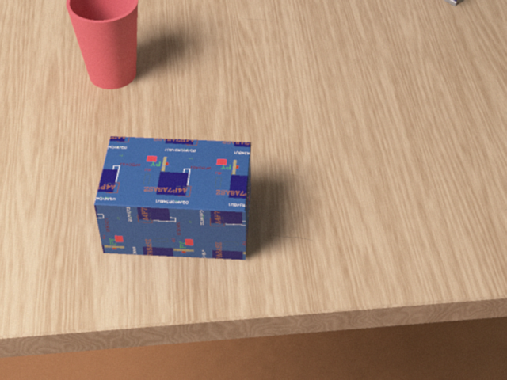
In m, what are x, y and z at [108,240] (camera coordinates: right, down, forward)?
(-0.116, 0.040, 0.709)

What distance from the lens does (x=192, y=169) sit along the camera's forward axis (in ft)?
2.306

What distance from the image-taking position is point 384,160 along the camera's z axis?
79.6 centimetres

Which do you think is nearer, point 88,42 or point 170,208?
point 170,208

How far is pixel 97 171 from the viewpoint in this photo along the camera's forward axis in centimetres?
78.5

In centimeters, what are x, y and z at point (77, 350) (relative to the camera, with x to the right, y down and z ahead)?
(-13.7, 12.5, 69.1)

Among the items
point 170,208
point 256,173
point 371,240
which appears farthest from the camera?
point 256,173

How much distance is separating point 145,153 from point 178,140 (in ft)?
0.099

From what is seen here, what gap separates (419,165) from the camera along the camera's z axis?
792mm

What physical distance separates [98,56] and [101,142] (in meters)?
0.082

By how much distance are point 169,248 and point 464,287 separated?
236 mm

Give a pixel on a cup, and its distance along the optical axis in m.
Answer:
(106,39), 0.806 m

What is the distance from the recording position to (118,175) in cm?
69.8

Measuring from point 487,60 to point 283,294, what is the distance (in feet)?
1.175

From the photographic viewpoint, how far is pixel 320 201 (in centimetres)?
76.2

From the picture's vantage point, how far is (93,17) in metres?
0.850

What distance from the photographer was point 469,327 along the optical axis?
177.7 centimetres
